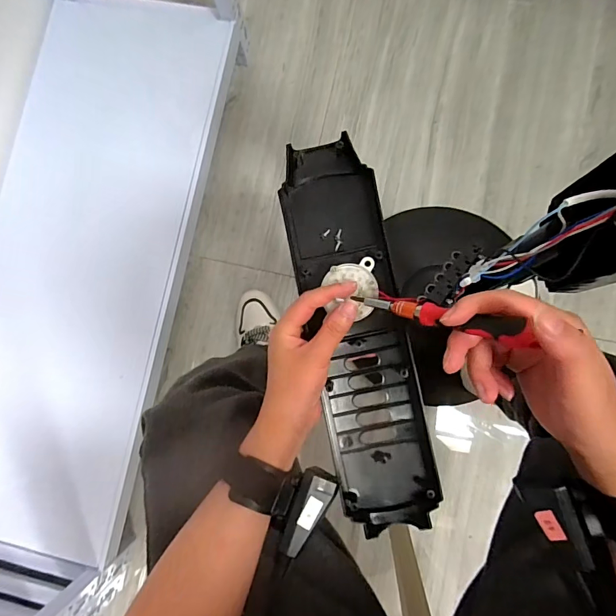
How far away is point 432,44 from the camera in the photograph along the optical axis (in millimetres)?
934

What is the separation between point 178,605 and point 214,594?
2.5 centimetres

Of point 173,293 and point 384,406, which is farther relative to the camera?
point 173,293

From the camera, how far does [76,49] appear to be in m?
0.887

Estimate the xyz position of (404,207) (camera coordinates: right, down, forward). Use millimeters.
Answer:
(214, -223, 909)

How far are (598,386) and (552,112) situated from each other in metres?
0.888

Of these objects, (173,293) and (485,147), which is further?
(485,147)

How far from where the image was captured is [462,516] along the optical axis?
2.715ft

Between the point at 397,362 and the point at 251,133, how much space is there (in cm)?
75.5

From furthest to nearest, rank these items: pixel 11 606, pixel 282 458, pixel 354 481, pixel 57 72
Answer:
pixel 57 72
pixel 11 606
pixel 354 481
pixel 282 458

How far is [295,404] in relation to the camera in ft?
1.116

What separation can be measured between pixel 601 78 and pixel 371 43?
499 millimetres

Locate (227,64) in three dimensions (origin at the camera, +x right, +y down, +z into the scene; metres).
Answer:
(-0.168, -0.507, 0.858)

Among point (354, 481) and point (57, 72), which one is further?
point (57, 72)

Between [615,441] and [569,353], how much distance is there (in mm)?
84

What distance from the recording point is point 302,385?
34.1 cm

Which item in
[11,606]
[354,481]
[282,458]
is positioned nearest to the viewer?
[282,458]

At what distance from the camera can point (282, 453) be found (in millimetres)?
343

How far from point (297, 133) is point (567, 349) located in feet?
2.807

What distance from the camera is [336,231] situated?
0.402 m

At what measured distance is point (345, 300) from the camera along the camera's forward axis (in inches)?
13.74

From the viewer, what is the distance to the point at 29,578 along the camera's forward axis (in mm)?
808

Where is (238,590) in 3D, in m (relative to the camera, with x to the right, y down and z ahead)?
(-0.053, 0.218, 0.317)
